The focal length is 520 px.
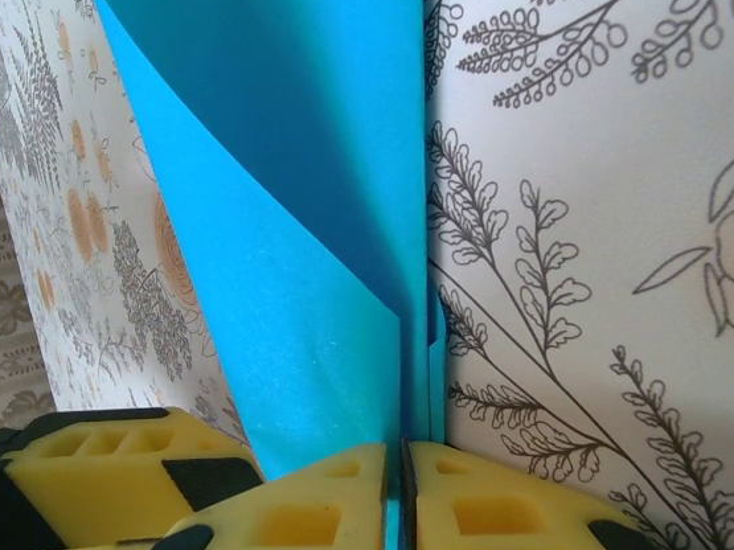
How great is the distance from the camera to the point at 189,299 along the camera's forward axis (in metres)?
0.176

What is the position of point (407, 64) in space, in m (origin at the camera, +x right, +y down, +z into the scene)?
(0.006, -0.030, 0.073)

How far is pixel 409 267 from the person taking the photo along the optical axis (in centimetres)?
8.1

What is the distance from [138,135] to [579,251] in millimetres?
164

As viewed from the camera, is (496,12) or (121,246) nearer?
(496,12)

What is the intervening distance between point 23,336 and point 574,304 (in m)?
0.755

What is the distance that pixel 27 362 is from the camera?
0.666 meters

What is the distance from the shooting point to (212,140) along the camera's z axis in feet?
0.291

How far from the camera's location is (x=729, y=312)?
0.051 m

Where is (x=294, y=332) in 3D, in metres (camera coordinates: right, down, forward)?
(-0.013, 0.010, 0.094)

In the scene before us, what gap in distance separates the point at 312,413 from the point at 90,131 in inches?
7.48

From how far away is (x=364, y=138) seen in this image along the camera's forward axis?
80mm

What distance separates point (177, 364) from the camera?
0.665 ft

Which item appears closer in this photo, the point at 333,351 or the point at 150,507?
the point at 333,351

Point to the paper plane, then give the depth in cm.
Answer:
(295, 216), 8.9 cm

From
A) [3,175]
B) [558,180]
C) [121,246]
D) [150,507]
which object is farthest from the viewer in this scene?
[3,175]

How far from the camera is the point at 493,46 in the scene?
0.066 metres
